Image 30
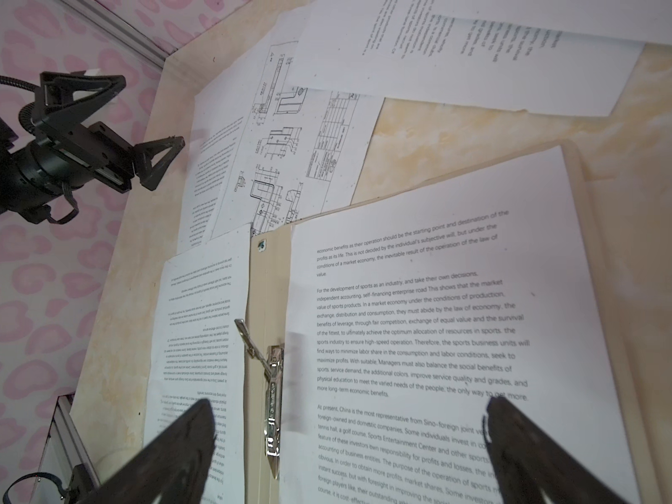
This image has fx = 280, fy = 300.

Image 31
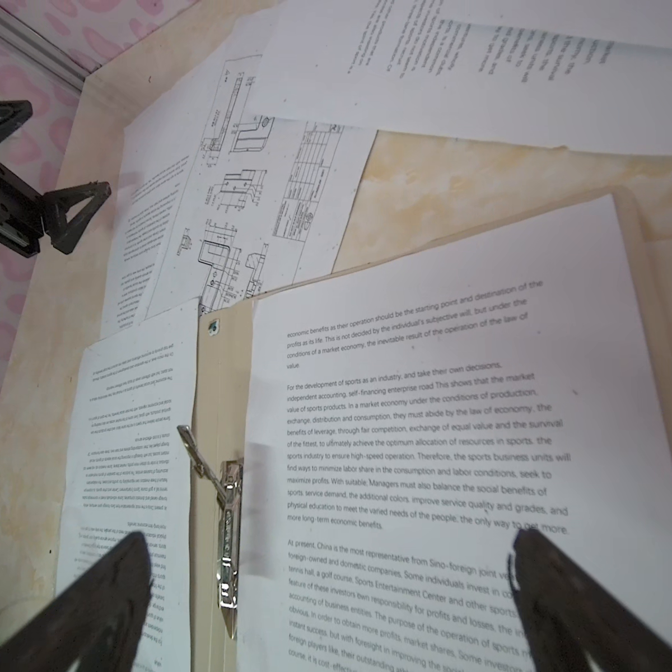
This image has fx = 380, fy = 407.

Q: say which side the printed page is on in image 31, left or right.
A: Right.
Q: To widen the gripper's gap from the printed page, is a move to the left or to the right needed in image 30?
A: Left.
